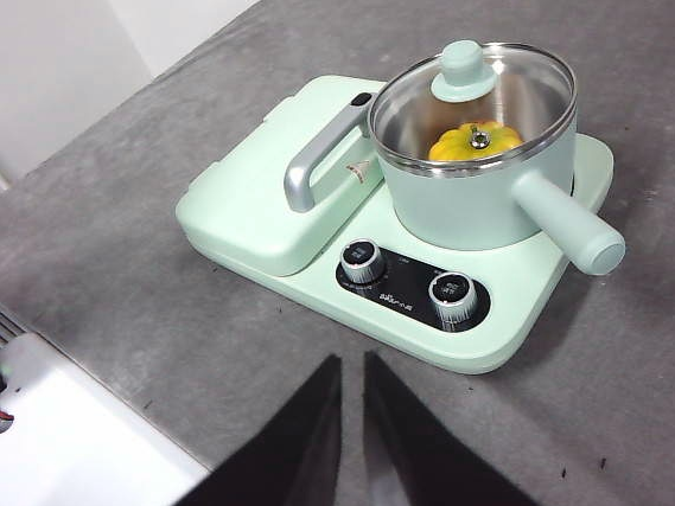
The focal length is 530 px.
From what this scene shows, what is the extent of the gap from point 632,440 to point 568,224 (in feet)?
0.492

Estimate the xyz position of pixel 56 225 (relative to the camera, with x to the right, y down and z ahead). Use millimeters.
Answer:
(-378, -37, 734)

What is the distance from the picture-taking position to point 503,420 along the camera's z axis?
385 mm

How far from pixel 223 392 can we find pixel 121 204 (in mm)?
368

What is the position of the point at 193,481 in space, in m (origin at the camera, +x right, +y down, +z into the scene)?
(-0.111, 0.178, 0.424)

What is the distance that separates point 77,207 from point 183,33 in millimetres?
820

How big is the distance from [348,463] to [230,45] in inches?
32.38

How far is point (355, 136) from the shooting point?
49.4cm

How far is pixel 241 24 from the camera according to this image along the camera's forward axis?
3.432 feet

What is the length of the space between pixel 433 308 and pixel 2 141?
1390mm

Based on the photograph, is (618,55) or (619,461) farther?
(618,55)

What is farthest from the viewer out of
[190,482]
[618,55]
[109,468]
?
[618,55]

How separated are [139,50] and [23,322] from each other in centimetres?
119.1

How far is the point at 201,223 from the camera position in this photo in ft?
1.659

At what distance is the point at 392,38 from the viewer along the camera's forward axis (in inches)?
32.66

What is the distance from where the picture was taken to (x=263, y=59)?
0.906m

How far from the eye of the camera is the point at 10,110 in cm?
137.0

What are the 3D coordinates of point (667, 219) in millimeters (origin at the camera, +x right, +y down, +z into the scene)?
(286, -29, 459)

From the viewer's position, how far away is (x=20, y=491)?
46.3 cm

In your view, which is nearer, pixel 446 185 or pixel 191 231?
pixel 446 185

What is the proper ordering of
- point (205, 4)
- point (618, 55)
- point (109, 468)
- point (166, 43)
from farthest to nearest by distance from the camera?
point (166, 43) > point (205, 4) > point (618, 55) > point (109, 468)

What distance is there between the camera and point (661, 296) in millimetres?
414

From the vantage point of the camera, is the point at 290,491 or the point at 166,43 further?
the point at 166,43
